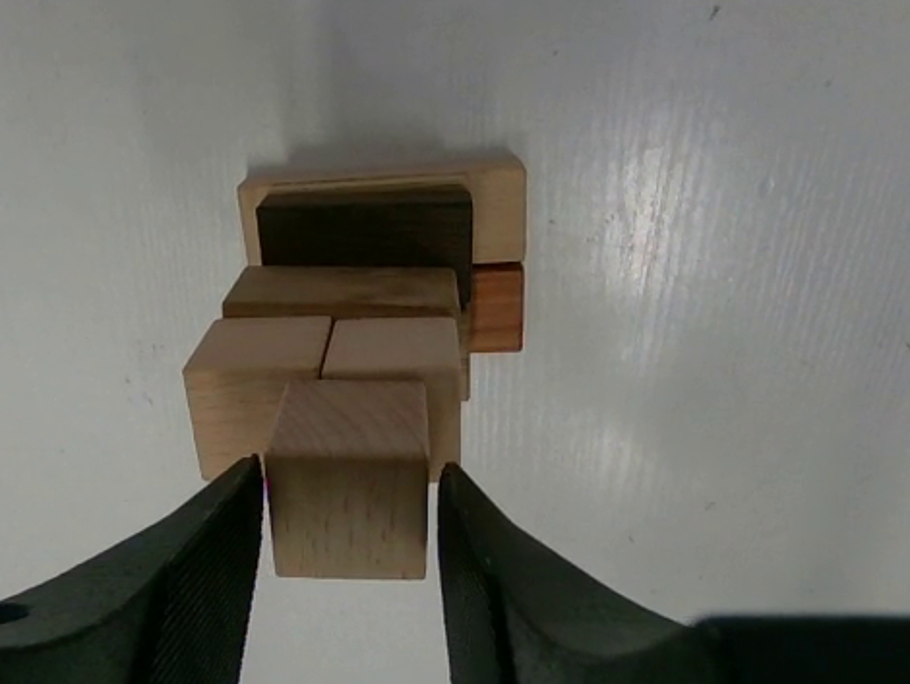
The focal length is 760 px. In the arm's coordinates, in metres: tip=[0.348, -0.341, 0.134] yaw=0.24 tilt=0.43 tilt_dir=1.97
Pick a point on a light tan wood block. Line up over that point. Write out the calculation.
Light tan wood block: at (347, 450)
Going straight down, the gripper lands at: (346, 472)
Error right in the picture ≈ 0.002 m
Error up in the picture ≈ 0.012 m
Picture right, in the arm's axes = (cos(yaw), sin(yaw)) = (cos(0.24), sin(0.24)) = (0.971, 0.238)
Picture up, in the arm's axes = (-sin(yaw), cos(yaw)) = (-0.238, 0.971)
Move = error right × picture right + error up × picture up = 0.002 × (0.971, 0.238) + 0.012 × (-0.238, 0.971) = (-0.001, 0.012) m
New position = tip + move = (0.348, -0.341) + (-0.001, 0.012) = (0.347, -0.329) m
Distance to move = √((-0.001)² + 0.012²) = 0.012 m
Lined up before moving (within 0.02 m)? 0.012 < 0.02, so yes
